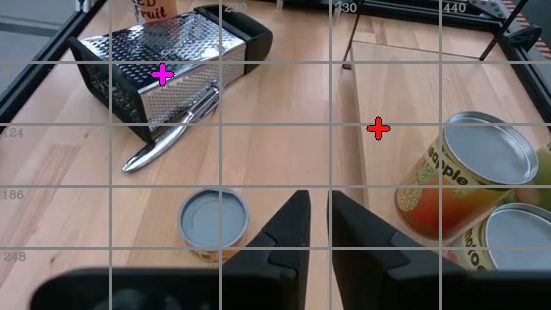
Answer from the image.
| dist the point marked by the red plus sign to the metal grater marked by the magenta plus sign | 9.7 inches. |
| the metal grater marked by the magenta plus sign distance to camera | 13.8 inches. |
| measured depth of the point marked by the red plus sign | 14.1 inches. |
